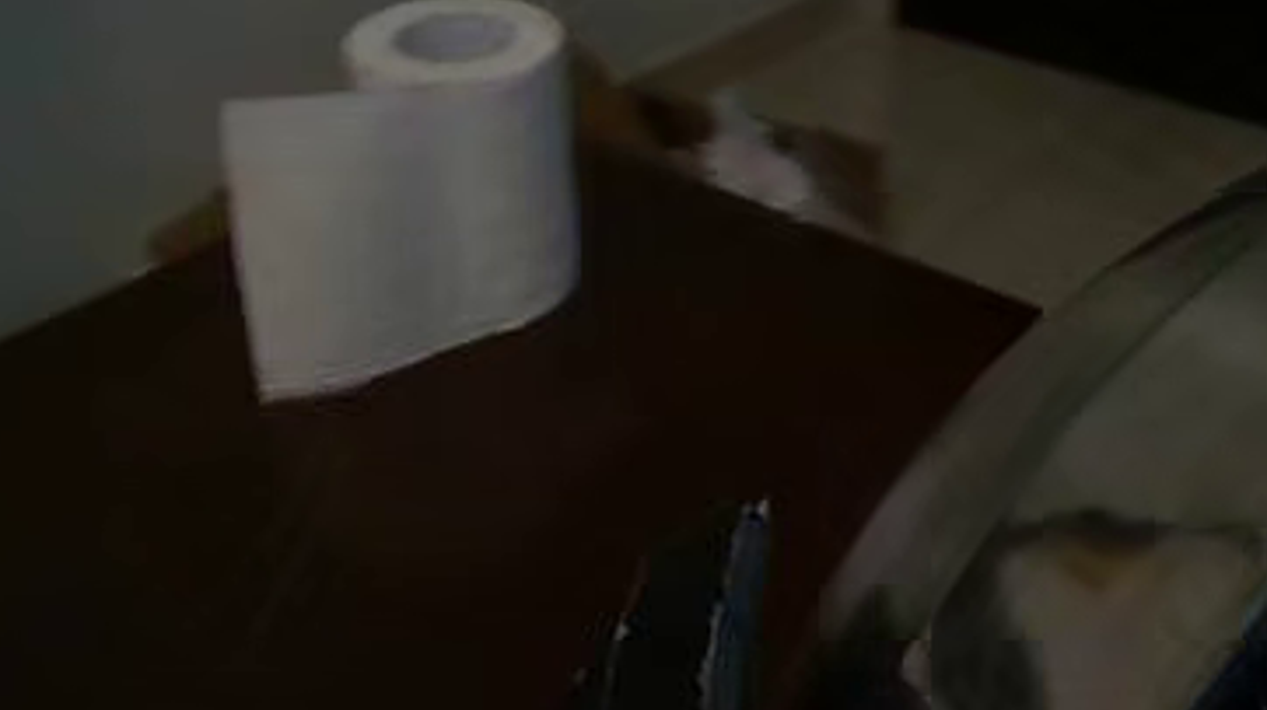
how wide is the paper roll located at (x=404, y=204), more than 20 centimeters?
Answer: no
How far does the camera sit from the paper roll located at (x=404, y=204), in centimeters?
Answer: 42.6 centimeters.
